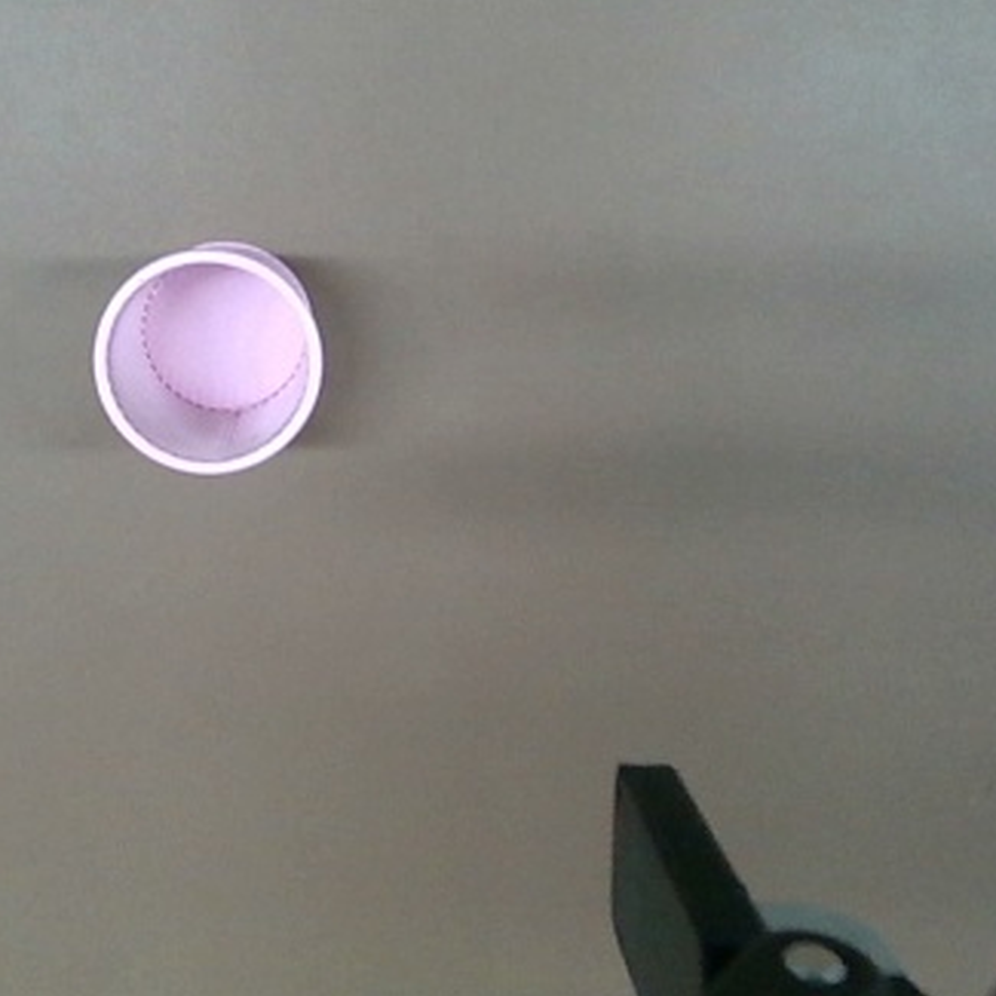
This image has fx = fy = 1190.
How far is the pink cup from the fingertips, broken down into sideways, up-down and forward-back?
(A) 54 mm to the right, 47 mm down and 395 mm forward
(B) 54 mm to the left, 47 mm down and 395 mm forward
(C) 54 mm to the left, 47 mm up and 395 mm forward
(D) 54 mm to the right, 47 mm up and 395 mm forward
(C) 54 mm to the left, 47 mm up and 395 mm forward

